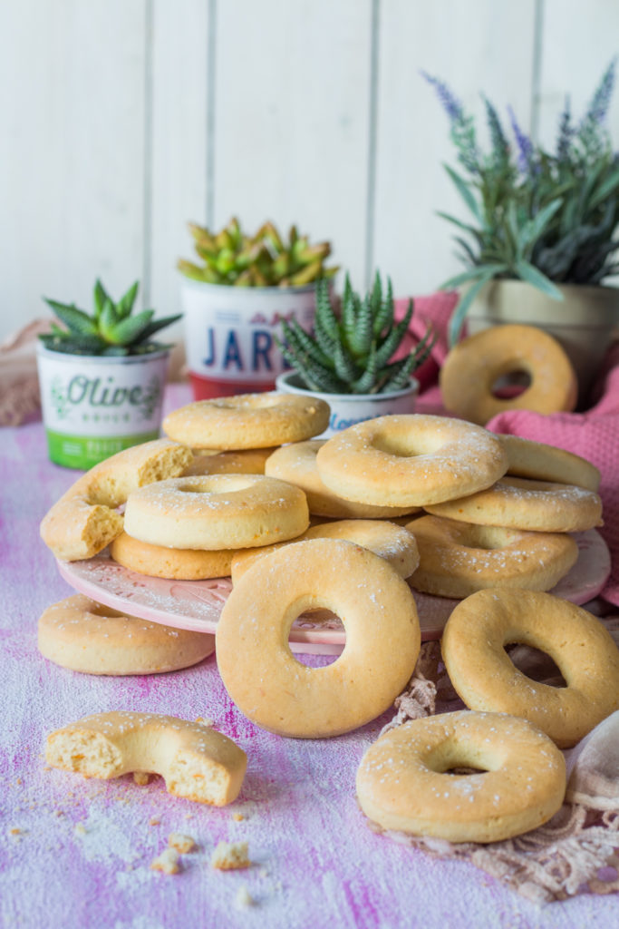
Report the depth value at pixel (504,213). I need it in meters. -> 0.92 m
Give me the difference in range between the potted succulent at (101,379) and the ring-shaped cookie at (462,797), the first being farther. I need it in meters. -> 0.35 m
So how far away from us is the white plant pot at (353,402) in this picture? I need it in meters. -> 0.81 m
Distance of the bitten cookie at (151,753) from the lens? I need it in meters. -> 0.55 m
Is the gap between the camera and the pink cake stand smaller than 0.9 m? Return a boolean. -> True
Check whether the distance from the camera to pixel (30,486) exceeds 1.4 m. Return a boolean. -> False
distance from the pink cake stand at (303,630) to the bitten cookie at (151,753)? I need it in meters. -> 0.08 m
What is the distance between the potted succulent at (101,379) and the white plant pot at (353,402), measured point to point? I need it in meters. -> 0.15 m
